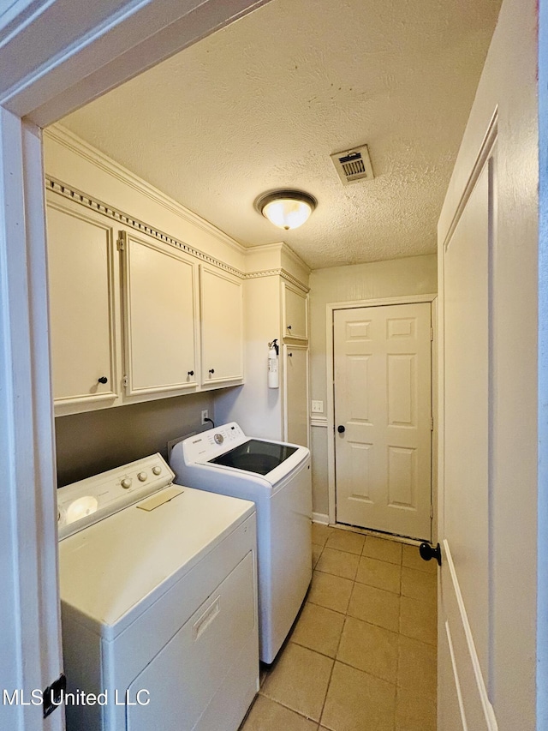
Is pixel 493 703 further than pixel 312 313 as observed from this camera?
No

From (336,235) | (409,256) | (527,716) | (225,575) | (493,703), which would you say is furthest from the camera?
(409,256)

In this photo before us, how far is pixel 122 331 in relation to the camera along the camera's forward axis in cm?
132

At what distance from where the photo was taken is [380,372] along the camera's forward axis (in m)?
2.60

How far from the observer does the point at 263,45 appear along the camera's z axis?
2.63 ft

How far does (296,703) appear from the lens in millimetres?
1353

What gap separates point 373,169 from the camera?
134cm

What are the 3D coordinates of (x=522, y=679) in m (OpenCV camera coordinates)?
(0.25, 0.32, 0.30)

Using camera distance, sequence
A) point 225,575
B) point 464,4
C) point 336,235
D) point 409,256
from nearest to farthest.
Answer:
point 464,4 < point 225,575 < point 336,235 < point 409,256

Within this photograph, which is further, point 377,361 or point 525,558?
point 377,361

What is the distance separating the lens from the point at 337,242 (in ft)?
7.18

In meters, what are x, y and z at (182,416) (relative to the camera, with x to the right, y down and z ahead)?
(-0.64, 0.36, 2.08)

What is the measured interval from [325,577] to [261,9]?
2.81 m

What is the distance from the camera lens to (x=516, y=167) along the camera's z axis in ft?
1.06

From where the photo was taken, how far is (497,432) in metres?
0.43

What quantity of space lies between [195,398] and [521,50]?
7.04ft

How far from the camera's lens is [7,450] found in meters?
0.53

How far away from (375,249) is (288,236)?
76 centimetres

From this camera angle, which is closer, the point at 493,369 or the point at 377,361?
the point at 493,369

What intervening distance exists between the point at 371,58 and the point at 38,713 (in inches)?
68.3

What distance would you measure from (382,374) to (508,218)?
2351mm

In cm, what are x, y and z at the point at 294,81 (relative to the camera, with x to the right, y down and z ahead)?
(6, -87, 91)

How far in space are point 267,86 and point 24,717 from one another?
64.3 inches
